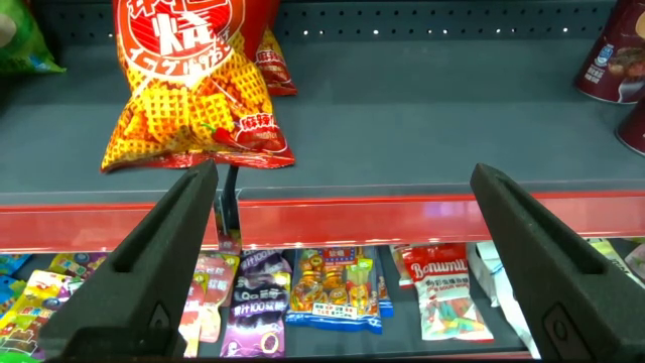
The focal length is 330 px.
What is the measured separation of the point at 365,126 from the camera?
1.045ft

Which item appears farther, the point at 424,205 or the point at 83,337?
the point at 424,205

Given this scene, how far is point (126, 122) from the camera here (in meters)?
0.25

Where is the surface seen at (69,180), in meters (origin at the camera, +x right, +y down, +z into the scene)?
(-0.208, -0.005, 0.271)

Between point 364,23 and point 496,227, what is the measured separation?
413 millimetres

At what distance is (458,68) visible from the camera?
1.338ft

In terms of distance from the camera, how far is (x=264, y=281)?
2.054ft

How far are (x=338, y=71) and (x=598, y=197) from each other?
287 millimetres

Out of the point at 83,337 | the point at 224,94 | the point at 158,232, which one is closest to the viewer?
the point at 83,337

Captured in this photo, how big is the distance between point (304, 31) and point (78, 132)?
298 millimetres

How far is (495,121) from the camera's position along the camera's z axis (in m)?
0.33

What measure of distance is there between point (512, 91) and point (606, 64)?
0.09m

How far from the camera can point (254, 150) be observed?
0.27 m

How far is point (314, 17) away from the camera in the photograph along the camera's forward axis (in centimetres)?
43.9

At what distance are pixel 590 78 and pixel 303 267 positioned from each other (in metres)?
0.52

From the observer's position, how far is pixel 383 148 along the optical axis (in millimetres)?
294

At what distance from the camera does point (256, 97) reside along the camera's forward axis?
262mm

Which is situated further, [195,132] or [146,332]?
[195,132]

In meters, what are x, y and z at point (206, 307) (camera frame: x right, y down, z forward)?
(-0.201, 0.212, 0.579)

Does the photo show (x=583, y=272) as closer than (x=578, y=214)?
Yes

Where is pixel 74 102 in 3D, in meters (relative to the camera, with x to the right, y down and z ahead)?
(-0.270, -0.092, 0.358)

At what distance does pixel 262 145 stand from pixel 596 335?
23.4 cm

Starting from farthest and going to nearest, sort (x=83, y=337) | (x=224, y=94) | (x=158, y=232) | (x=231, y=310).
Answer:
(x=231, y=310), (x=224, y=94), (x=158, y=232), (x=83, y=337)
